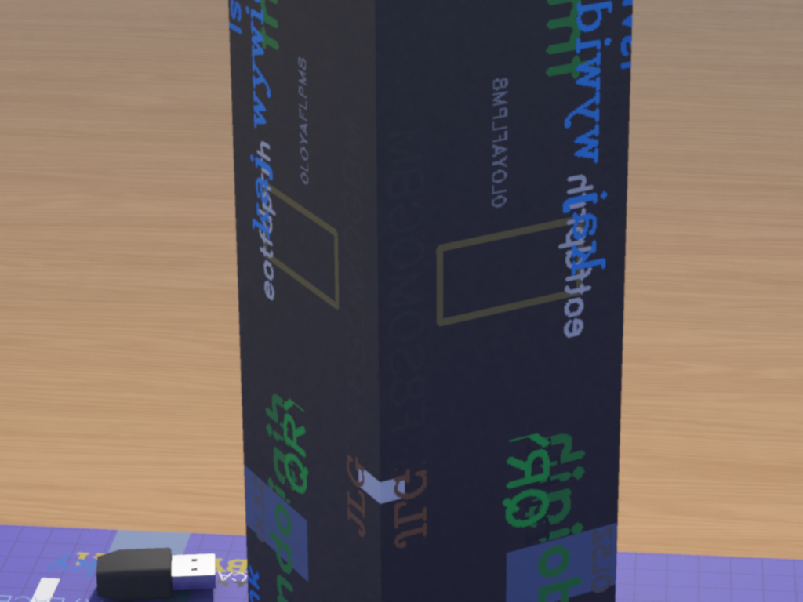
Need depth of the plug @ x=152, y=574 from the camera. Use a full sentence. The range from the camera to the plug @ x=152, y=574 is 704 millimetres.
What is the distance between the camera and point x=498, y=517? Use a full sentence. The depth of point x=498, y=517 is 604 millimetres.
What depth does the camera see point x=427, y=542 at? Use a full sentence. Measured from the camera, point x=427, y=542 is 597 millimetres away.
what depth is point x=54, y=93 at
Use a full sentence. From where the picture was taken, point x=54, y=93 is about 3804 millimetres away.
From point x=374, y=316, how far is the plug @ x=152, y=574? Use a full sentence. The distance from point x=374, y=316 to the plug @ x=152, y=574 is 163 millimetres.
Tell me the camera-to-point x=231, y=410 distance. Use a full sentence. Relative to the camera, point x=231, y=410 sits at a depth of 2799 millimetres.
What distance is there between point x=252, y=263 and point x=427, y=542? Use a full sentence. The distance of point x=252, y=263 from point x=427, y=542 is about 81 millimetres.
